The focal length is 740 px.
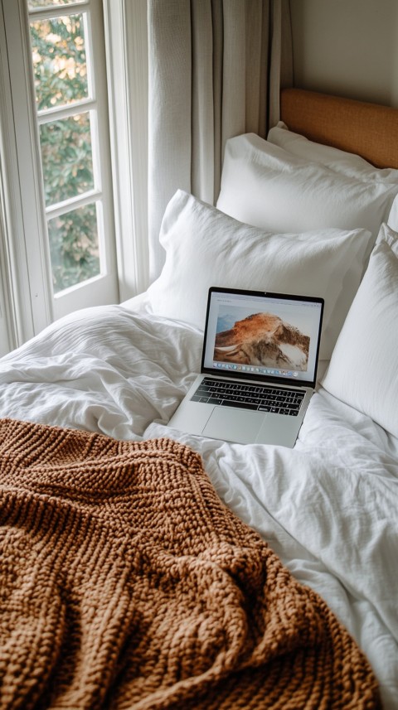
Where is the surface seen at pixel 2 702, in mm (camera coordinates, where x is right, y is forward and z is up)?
(-242, 903, -428)

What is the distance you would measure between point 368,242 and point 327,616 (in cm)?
108

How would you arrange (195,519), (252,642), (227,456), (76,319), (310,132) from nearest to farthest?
(252,642), (195,519), (227,456), (76,319), (310,132)

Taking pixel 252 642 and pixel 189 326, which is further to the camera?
pixel 189 326

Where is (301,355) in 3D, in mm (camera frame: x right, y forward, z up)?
(241, 1732, 0)

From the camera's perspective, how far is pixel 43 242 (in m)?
2.29

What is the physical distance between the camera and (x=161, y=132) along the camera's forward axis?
2275 mm

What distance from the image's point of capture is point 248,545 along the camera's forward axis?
3.84ft

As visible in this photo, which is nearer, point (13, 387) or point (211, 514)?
point (211, 514)

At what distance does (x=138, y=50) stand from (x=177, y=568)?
179 cm

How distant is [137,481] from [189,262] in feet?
2.64

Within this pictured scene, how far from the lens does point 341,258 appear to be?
1.81 meters

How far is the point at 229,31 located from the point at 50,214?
0.79 metres

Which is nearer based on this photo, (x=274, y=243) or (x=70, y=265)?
(x=274, y=243)

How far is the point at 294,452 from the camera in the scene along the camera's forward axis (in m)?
1.40

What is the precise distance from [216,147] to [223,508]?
58.3 inches

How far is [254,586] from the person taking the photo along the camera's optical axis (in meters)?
1.09

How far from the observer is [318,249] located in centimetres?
182

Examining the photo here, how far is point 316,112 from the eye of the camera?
2.29m

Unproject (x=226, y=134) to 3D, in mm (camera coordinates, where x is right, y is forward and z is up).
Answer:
(90, 2371, 711)

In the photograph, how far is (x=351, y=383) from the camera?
159 cm

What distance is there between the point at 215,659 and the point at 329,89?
1.95m

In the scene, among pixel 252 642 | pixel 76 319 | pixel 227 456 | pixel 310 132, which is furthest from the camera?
pixel 310 132
